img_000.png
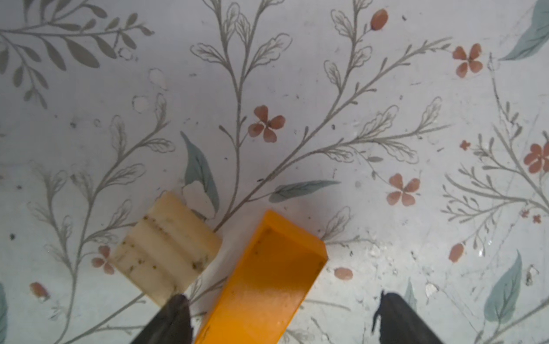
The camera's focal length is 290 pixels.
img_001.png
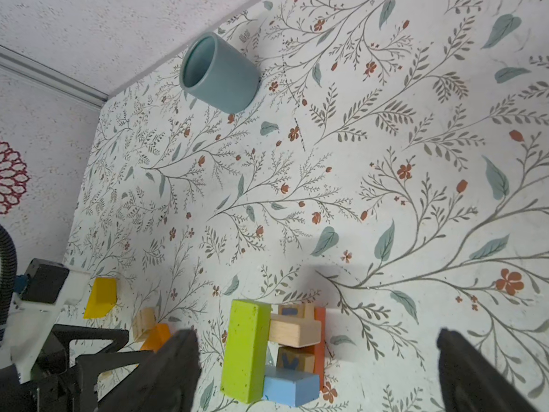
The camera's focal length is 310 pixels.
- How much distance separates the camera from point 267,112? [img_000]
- The depth of point 267,112 is 11.7 cm.
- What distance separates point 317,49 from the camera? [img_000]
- Along the camera's viewing axis, point 317,49 is 11.1 cm out.
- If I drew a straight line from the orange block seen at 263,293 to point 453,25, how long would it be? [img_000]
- The orange block seen at 263,293 and point 453,25 sit about 12.3 cm from each other.
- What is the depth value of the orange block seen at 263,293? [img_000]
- The scene depth at the orange block seen at 263,293 is 12.0 cm.
